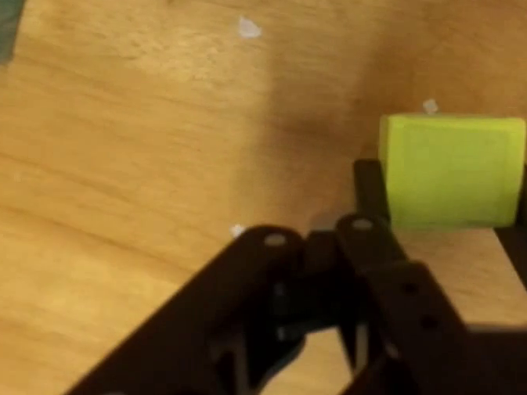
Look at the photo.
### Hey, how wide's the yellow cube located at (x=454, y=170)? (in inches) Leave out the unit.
1.5

